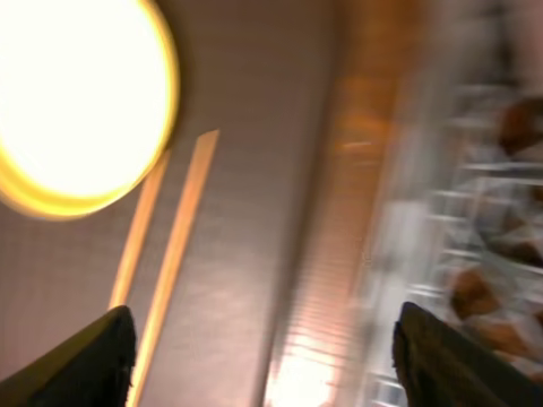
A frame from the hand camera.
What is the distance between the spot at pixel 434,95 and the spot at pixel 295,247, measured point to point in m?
That's roughly 0.138 metres.
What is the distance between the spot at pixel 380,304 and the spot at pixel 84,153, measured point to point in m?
That's roughly 0.257 metres.
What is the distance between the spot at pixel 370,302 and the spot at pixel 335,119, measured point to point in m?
That's roughly 0.131 metres.
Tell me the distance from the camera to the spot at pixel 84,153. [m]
Its depth is about 0.294 metres.
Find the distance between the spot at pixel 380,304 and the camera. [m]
That's 0.259 metres.
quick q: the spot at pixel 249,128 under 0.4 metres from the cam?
Yes.
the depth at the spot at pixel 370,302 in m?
The spot at pixel 370,302 sits about 0.261 metres away.
